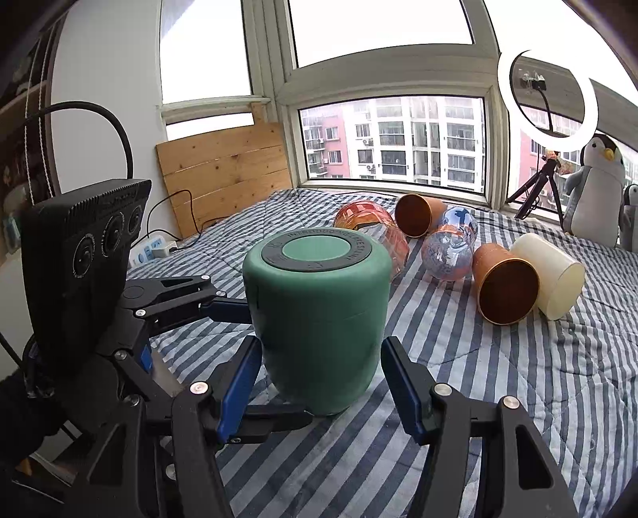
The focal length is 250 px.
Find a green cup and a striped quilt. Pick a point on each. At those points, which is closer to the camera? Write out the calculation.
Green cup: at (316, 323), depth ≈ 10.2 cm
Striped quilt: at (518, 378), depth ≈ 14.2 cm
Comparison: 10.2 < 14.2
Answer: green cup
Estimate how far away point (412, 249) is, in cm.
35.1
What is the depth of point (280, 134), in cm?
76.6
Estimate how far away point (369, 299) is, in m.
0.10
